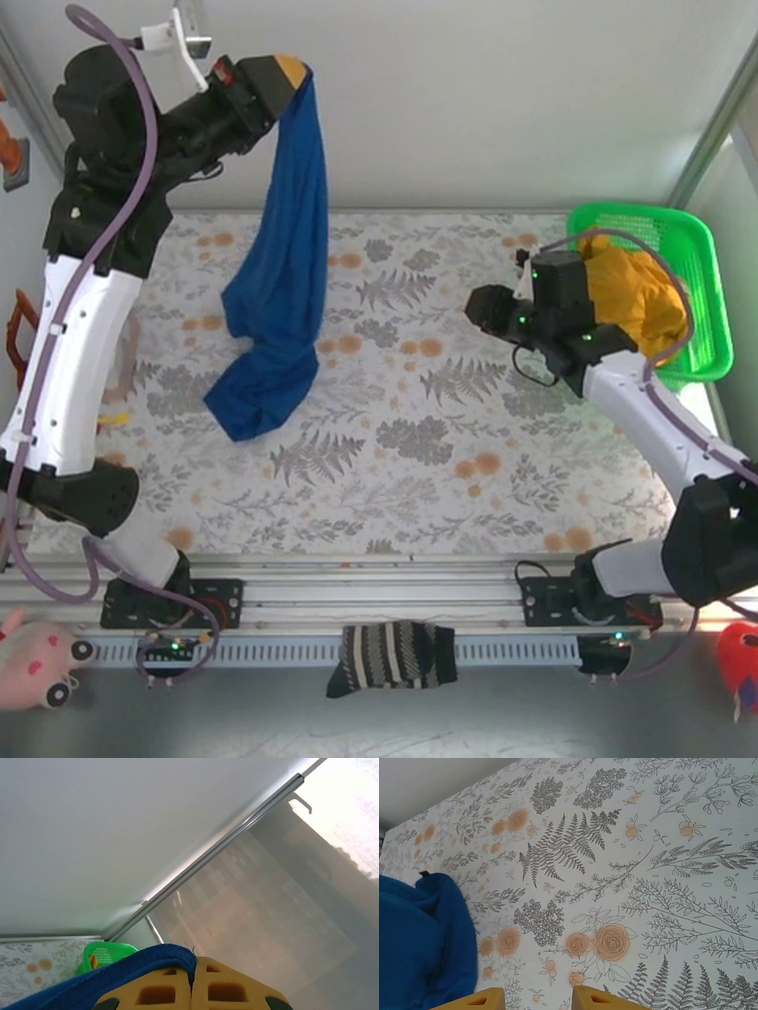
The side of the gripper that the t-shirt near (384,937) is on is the left.
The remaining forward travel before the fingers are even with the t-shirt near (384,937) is 0.220 metres.
